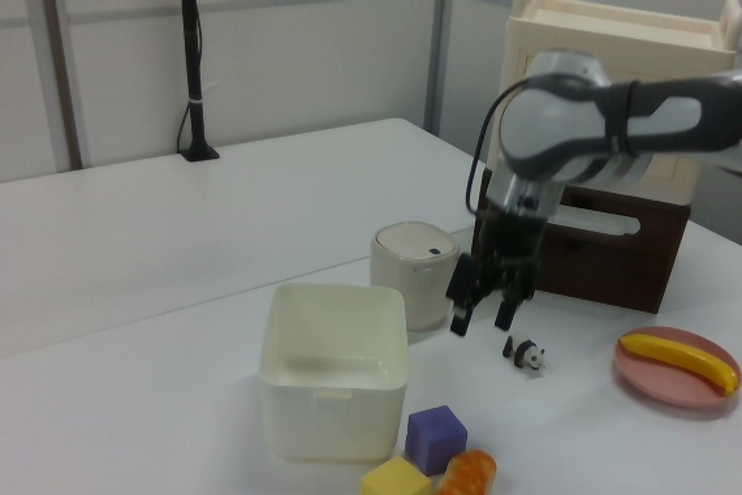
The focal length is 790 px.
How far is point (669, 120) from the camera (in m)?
0.69
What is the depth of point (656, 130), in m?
0.69
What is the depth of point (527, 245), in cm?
94.3
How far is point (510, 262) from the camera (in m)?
0.98
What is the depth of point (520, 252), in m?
0.94
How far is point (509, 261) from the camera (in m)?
0.97
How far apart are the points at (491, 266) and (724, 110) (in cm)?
35.7
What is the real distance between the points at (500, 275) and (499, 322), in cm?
10.5
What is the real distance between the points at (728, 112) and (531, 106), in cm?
19.1
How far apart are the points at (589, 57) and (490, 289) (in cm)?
28.6
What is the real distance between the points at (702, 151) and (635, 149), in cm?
5.8
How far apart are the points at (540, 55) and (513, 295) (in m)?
0.30
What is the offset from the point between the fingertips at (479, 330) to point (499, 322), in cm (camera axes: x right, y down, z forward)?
2.8, -1.0, 3.3
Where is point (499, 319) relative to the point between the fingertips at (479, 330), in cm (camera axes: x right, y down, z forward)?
2.8, -1.3, 3.2
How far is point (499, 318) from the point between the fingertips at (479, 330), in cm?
4.5
